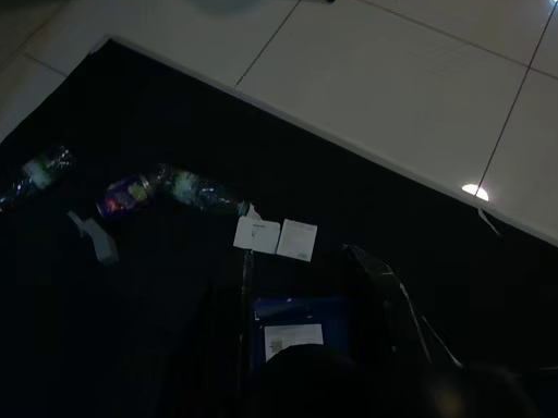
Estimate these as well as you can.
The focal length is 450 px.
### Let me check the distance from the surface at (31, 26) to the surface at (288, 56). I need it in m.
0.627m.

### Need to know the nearer one: the surface at (31, 26) or the surface at (410, 249).
The surface at (410, 249).

### Where along the depth axis is the surface at (311, 51), counting from the camera, in m?
1.020m.

### Measure the straight-line distance from the surface at (311, 51) to the surface at (65, 32). I need it in m.
0.587m.

### what depth is the surface at (288, 56) at
I need it in m.
1.015m.

